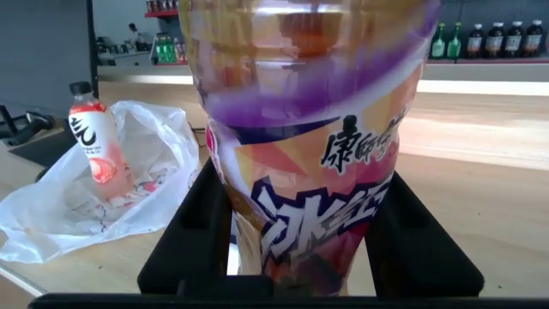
estimated 3D distance, the spot at 376,215 to the spot at 96,254 (centimeters)	44.0
estimated 3D distance, the spot at 67,60 to the spot at 280,141 (centimeters)	77.2
estimated 3D distance, the spot at 23,269 to the spot at 371,94 (centimeters)	53.4
